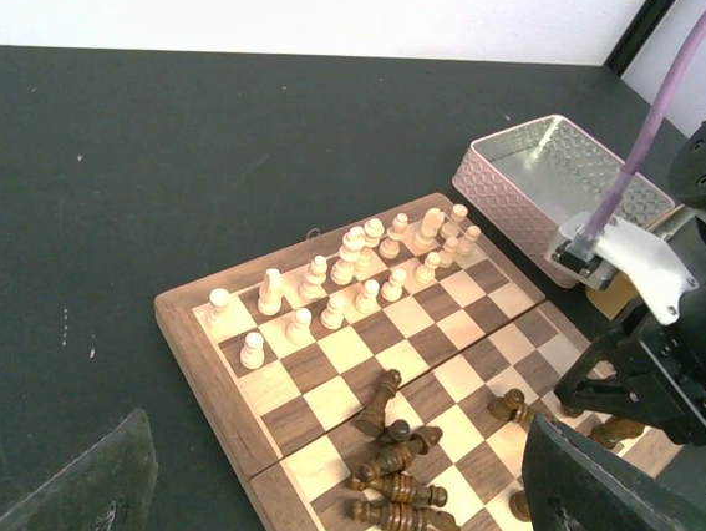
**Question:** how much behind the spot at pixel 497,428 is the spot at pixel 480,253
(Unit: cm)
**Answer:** 10.7

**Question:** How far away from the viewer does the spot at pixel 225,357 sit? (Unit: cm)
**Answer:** 32.0

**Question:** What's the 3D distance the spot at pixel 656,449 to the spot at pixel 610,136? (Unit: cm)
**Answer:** 48.7

